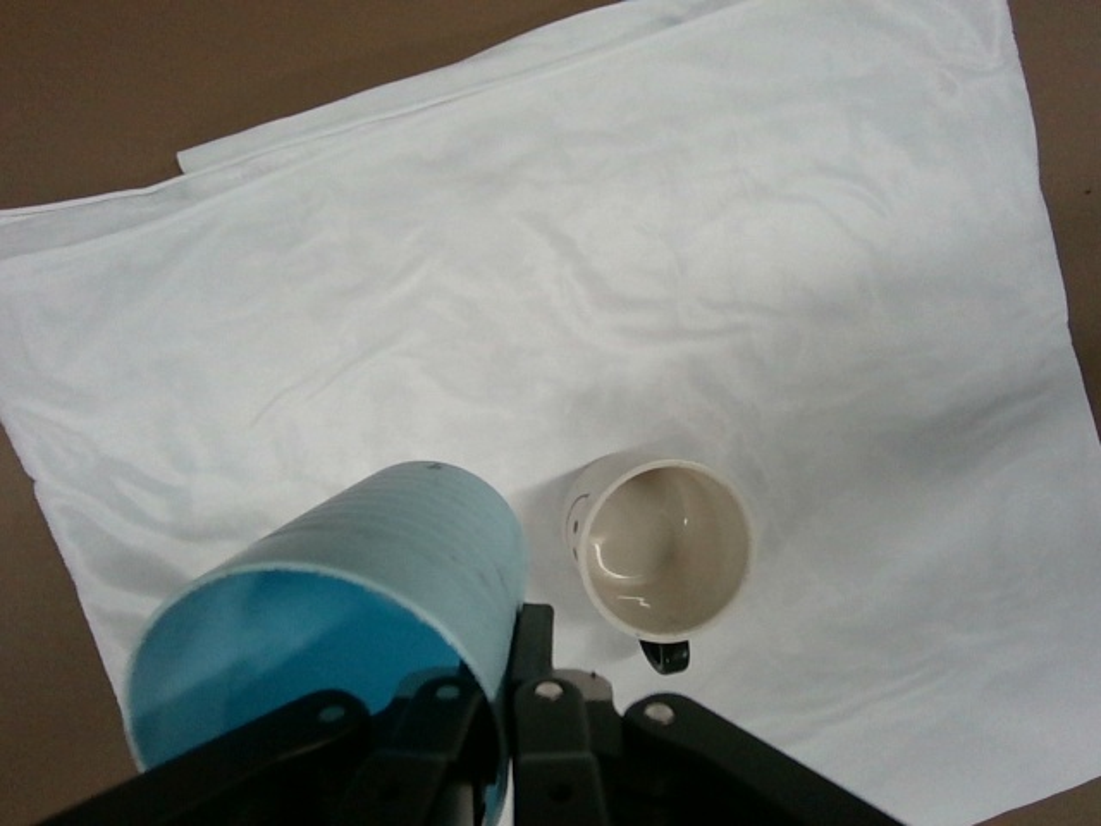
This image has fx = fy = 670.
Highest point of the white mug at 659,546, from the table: 76 mm.
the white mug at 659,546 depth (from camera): 428 mm.
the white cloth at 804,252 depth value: 422 mm.
